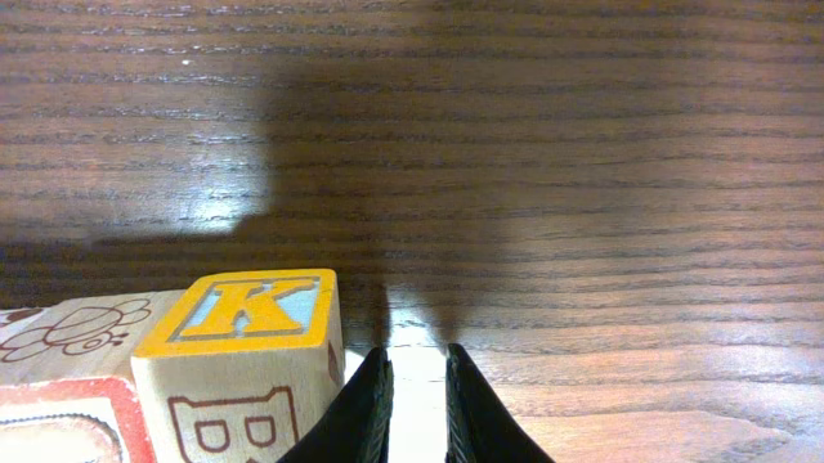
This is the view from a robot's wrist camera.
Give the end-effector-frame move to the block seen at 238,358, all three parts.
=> 0.027 m left, then 0.025 m up, then 0.020 m back
